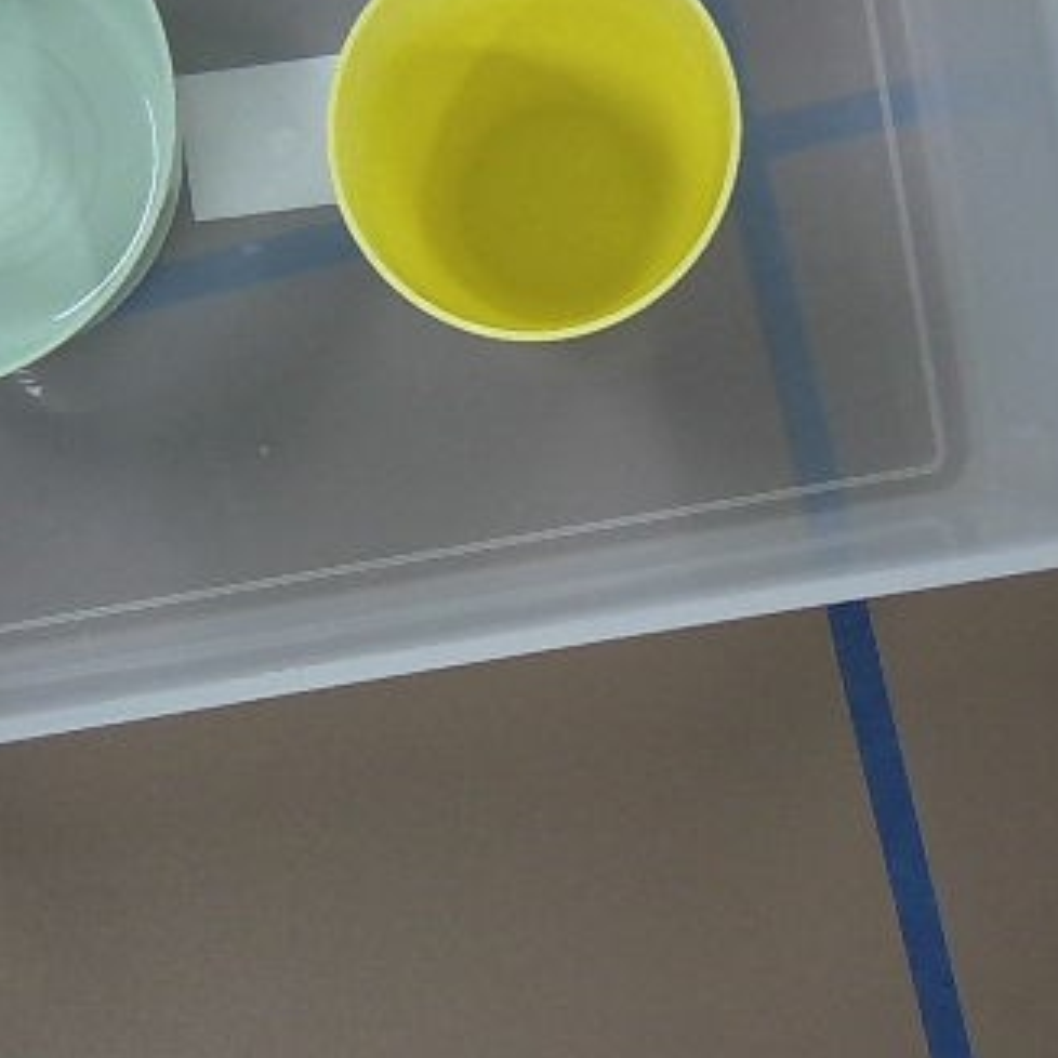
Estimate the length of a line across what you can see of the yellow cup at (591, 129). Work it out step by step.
Actual size ≈ 7.8 cm
Edges: (329, 129), (738, 129)
Apparent size = 738 − 329 = 409 px
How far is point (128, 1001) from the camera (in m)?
0.374
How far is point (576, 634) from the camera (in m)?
0.263
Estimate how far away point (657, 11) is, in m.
0.295
